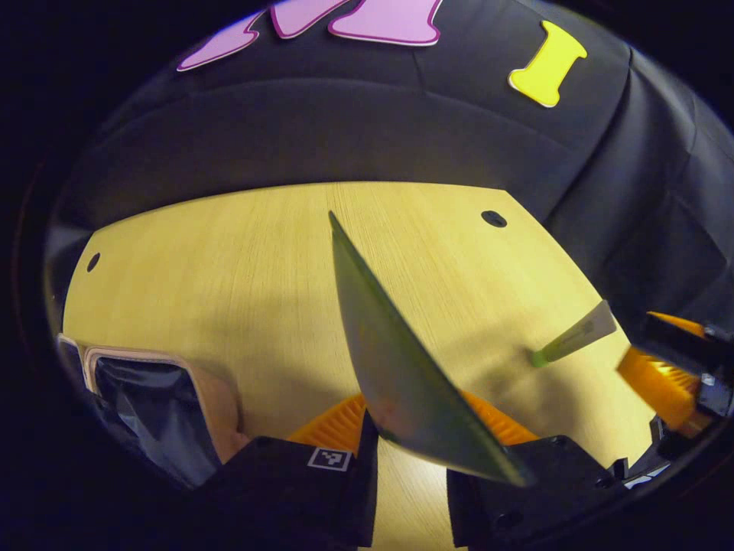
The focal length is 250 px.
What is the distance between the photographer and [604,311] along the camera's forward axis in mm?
131

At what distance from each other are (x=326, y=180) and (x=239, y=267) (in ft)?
0.808

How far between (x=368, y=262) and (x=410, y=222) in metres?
0.120

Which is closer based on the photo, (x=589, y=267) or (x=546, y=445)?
(x=546, y=445)

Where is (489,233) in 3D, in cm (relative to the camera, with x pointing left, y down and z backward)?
(-21.2, -8.7, -38.3)

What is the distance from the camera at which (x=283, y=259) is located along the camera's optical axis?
307 millimetres

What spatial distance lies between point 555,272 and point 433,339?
0.933 feet

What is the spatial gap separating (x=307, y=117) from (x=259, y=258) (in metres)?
0.246

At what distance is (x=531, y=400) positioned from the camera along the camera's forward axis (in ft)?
0.631

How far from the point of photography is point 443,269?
0.316 m

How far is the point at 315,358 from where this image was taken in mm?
224

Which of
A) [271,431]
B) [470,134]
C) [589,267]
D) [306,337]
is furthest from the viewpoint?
[589,267]

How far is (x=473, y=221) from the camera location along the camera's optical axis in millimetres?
400

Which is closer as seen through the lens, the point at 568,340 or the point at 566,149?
the point at 568,340

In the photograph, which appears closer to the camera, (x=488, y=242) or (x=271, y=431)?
(x=271, y=431)

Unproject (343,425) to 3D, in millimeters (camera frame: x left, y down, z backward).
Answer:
(14, 78, -94)

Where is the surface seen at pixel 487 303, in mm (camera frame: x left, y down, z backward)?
(-152, 41, -283)

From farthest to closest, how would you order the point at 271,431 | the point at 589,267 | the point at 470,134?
the point at 589,267, the point at 470,134, the point at 271,431

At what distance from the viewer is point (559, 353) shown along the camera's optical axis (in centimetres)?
18.1

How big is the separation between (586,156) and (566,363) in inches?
25.46

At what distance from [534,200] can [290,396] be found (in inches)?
29.04

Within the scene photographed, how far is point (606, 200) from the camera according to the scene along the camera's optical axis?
41.8cm

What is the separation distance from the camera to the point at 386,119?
316 millimetres
